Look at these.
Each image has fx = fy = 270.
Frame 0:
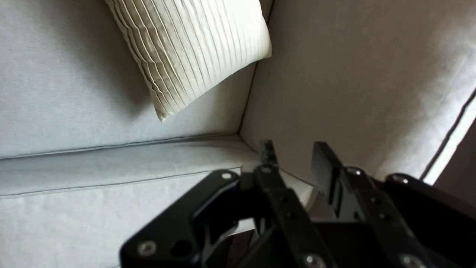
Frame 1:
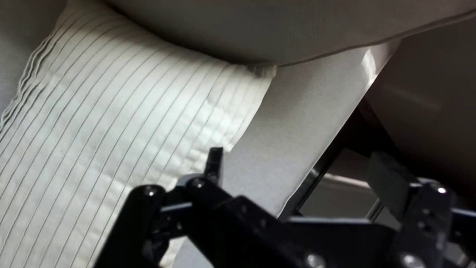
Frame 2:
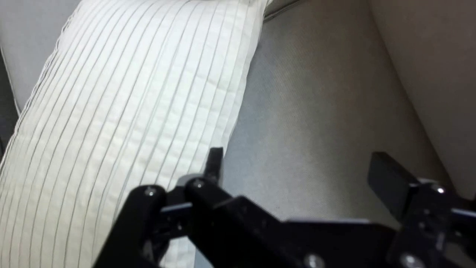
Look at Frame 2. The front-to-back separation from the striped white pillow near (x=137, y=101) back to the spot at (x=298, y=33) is 9 centimetres.
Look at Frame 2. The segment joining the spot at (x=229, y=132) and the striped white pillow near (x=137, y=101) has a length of 10 centimetres.
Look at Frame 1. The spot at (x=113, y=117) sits 27 centimetres from the camera.
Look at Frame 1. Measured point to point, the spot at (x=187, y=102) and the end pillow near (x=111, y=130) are 8 centimetres apart.
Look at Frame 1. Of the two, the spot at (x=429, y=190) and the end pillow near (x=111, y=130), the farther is the end pillow near (x=111, y=130).
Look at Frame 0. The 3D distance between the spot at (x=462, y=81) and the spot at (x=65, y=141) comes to 65 centimetres.
